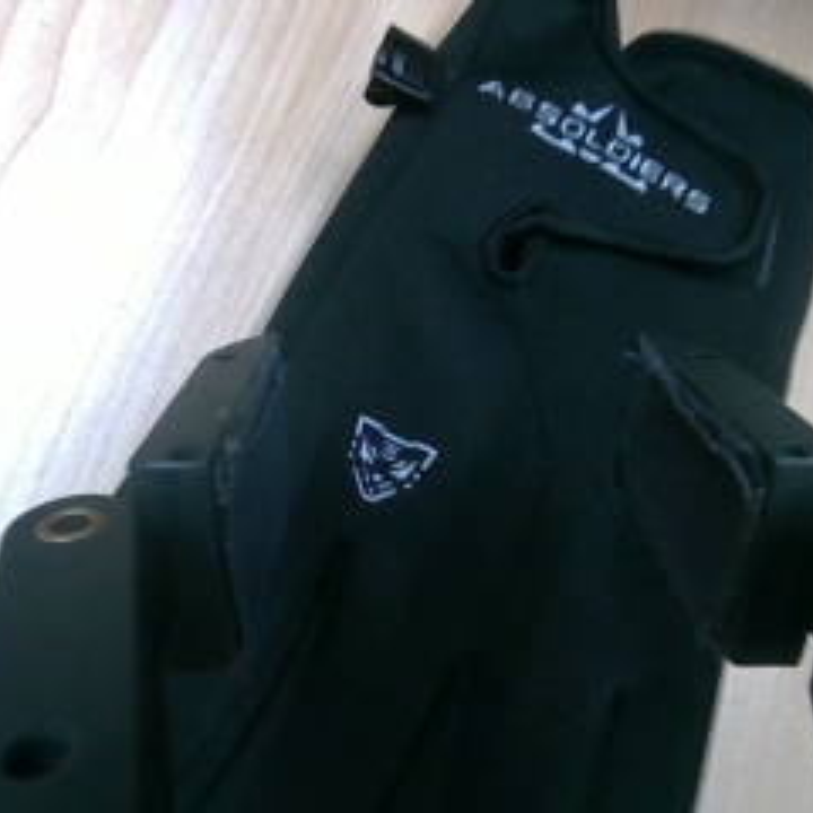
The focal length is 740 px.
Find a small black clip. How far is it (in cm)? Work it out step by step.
Position in the image: (401, 72)
Endpoints: (372, 66), (433, 72)
Size in the image = √((433 - 372)² + (72 - 66)²) = 61 px
Physical size ≈ 1.3 cm
Depth = focal length · physical size / size in the image = 740 · 1.3 / 61 = 15.8 cm
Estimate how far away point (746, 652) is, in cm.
8.1
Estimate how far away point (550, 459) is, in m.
0.145
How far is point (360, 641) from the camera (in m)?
0.136
